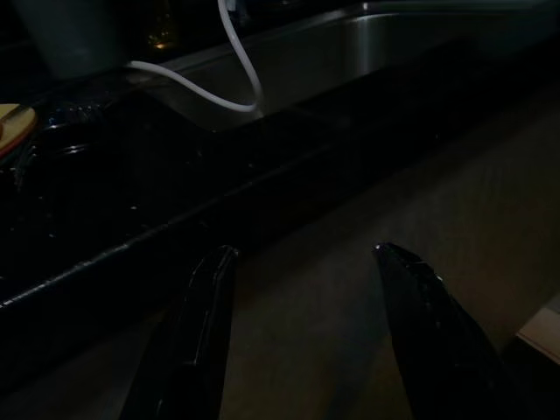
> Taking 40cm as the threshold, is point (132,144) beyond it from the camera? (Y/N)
N.
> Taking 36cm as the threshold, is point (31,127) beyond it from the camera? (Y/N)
N.
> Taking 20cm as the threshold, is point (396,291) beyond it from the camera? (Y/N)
N.
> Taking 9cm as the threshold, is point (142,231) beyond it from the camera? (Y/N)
Y.
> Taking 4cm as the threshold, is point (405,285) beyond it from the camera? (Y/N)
Y.
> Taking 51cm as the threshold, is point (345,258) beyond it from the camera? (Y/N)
N.
